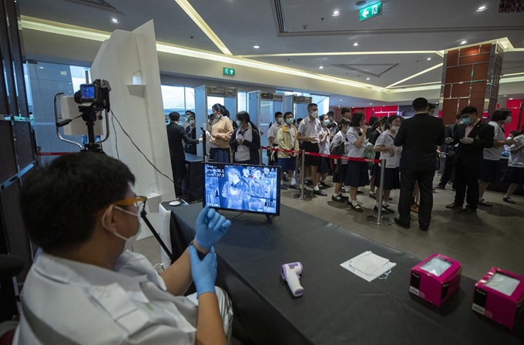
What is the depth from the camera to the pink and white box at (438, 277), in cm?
92.0
